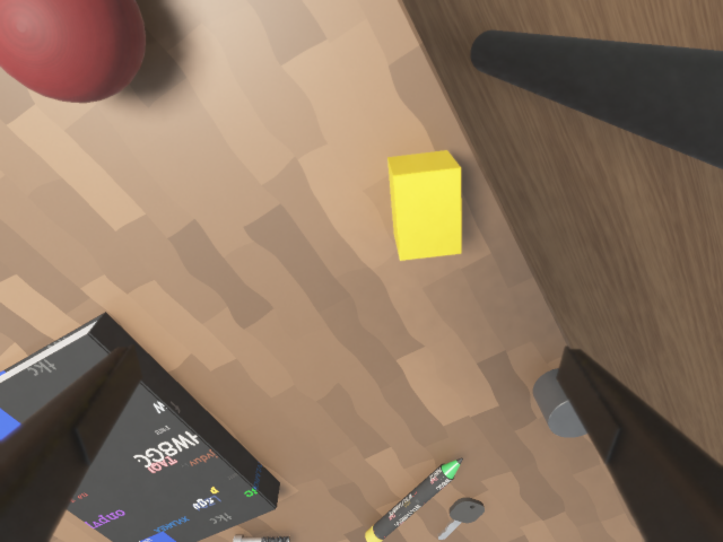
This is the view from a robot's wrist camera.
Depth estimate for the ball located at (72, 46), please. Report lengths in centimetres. From the viewpoint of this photo, the ball located at (72, 46) is 16.4 cm away.
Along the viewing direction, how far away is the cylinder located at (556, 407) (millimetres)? The cylinder located at (556, 407) has a depth from the camera of 290 mm.
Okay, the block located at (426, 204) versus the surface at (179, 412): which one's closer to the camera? In the depth comparison of the block located at (426, 204) and the surface at (179, 412), the closer one is the block located at (426, 204).
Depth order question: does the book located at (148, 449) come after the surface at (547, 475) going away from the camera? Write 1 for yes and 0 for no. 0
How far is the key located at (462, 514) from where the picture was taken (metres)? Measured from the camera, the key located at (462, 514) is 0.377 m away.
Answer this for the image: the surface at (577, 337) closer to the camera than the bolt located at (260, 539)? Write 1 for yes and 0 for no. 0
